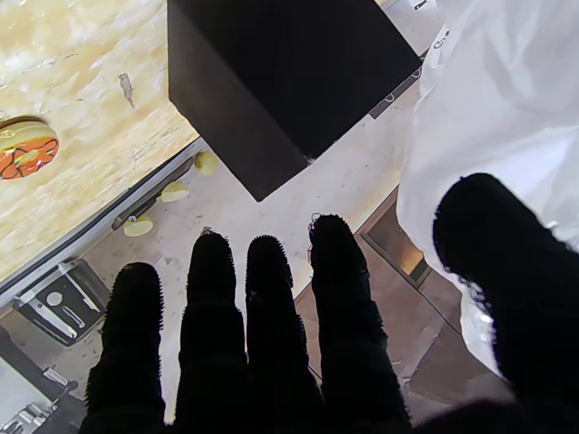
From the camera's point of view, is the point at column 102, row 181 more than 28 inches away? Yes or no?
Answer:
no
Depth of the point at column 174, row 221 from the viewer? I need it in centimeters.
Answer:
Close to 55.6 centimeters.
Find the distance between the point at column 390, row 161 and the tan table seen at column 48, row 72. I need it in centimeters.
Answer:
That's roughly 59.3 centimeters.
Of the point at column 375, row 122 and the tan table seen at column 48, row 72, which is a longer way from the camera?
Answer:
The point at column 375, row 122, I'd say.
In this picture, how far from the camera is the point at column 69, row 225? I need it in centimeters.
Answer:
Its depth is about 45.4 centimeters.
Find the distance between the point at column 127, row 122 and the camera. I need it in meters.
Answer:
About 0.326 meters.
